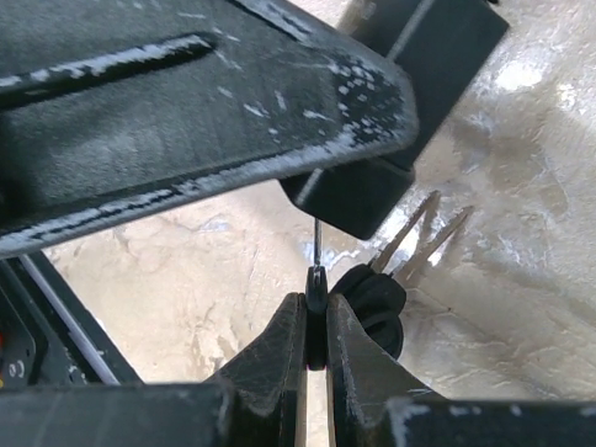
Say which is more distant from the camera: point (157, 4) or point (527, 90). Point (527, 90)
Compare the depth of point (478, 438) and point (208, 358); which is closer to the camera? Point (478, 438)
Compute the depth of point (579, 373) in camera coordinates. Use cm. About 14.5 cm
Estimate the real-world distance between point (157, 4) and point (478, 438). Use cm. About 7.5 cm
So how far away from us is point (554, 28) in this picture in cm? About 15.2 cm
